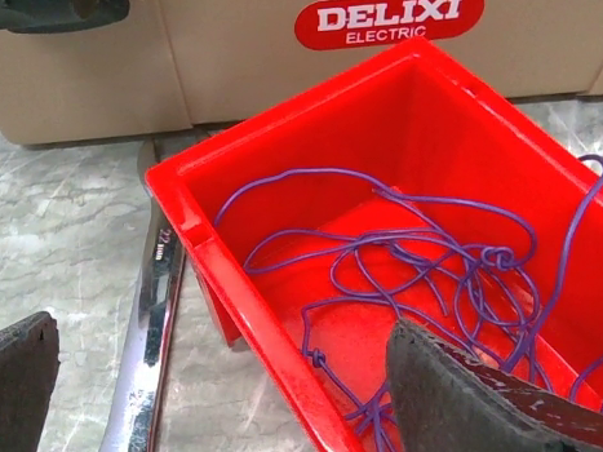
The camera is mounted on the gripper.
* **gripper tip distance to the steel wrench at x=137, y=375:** 96 mm
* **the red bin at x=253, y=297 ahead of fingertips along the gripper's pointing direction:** 16 mm
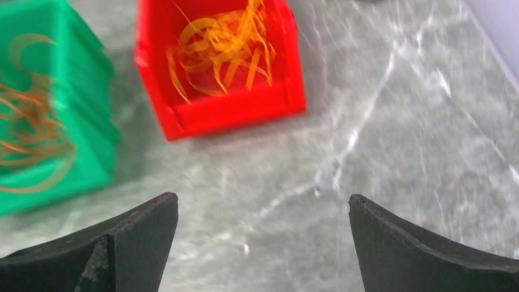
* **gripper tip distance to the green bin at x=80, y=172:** 161 mm
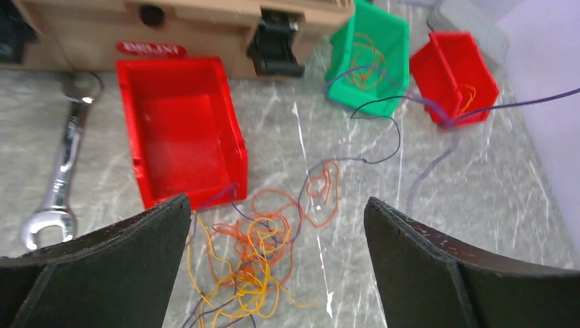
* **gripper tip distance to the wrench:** 323 mm
